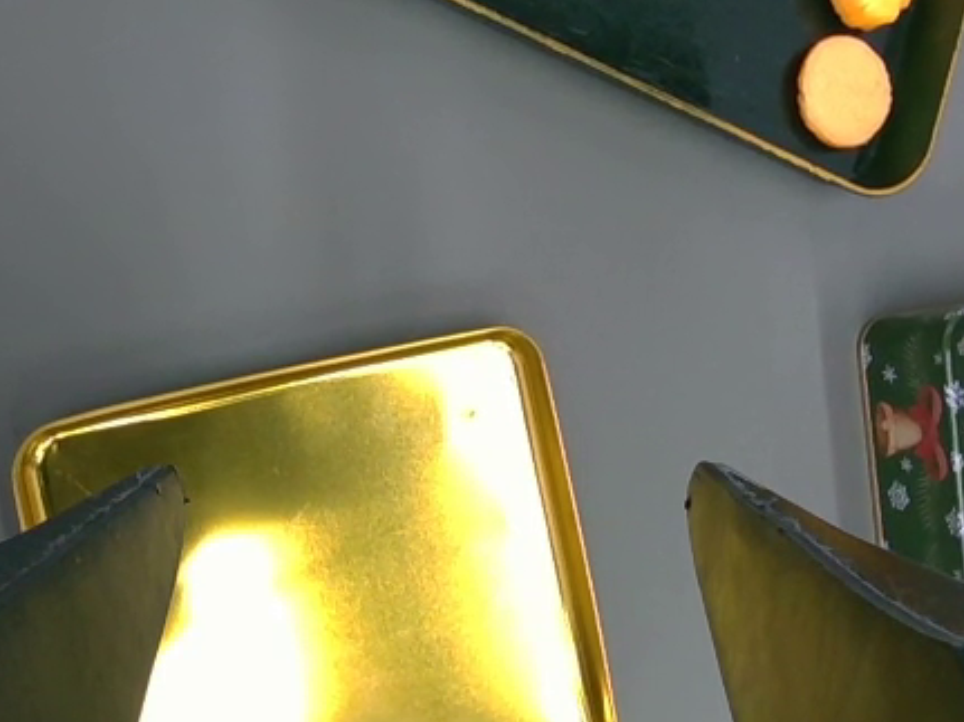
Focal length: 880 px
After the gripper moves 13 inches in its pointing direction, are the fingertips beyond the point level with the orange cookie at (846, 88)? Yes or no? Yes
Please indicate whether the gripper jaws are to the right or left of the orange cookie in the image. left
